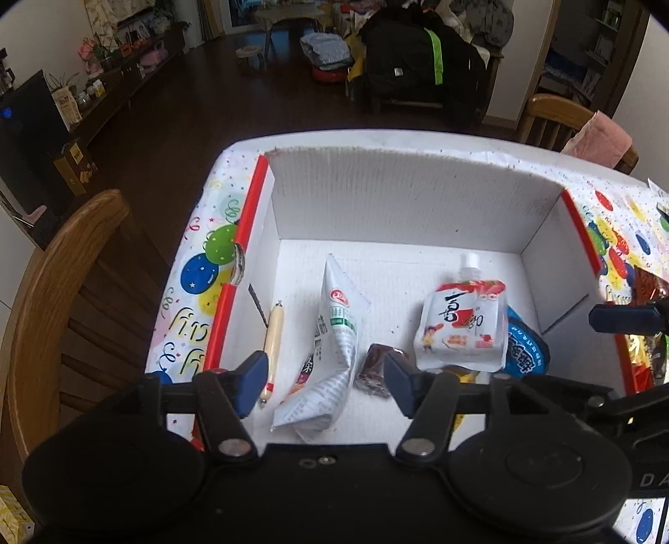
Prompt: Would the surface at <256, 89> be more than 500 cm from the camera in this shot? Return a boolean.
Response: false

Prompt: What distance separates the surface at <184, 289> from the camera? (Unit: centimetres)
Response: 27.7 cm

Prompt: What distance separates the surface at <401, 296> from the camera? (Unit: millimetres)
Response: 278 mm

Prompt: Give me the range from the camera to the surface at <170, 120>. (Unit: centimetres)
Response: 181.1 cm

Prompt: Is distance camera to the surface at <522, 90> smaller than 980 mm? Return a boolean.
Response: false

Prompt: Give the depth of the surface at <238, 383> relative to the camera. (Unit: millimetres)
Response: 101 mm

